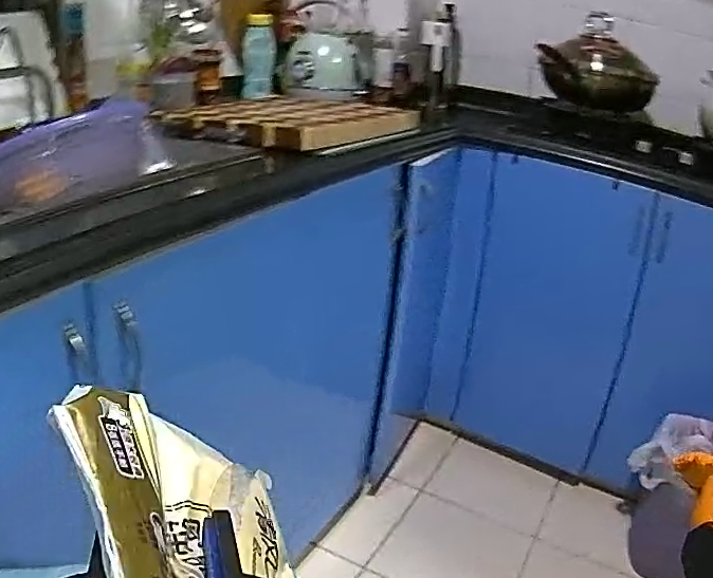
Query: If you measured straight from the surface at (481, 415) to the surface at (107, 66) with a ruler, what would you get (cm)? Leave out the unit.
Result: 118.2
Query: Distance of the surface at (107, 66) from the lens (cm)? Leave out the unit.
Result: 107.3
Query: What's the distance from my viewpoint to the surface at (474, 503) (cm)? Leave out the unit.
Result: 145.4
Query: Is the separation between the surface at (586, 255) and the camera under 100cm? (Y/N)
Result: N
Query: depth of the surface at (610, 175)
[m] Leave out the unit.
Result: 1.316
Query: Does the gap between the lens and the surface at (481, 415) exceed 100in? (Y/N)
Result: N
